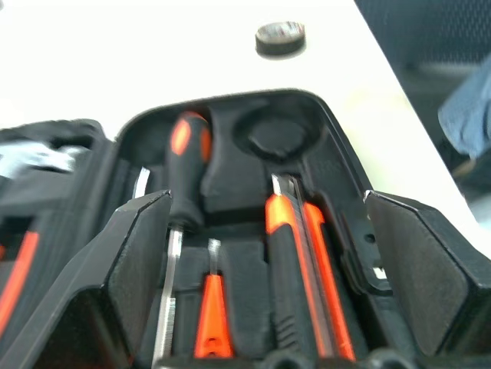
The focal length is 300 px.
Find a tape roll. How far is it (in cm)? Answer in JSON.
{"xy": [281, 36], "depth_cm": 29.1}
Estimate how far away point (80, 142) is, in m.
0.204
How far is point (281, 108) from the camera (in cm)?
20.0
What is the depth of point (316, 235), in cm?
13.7
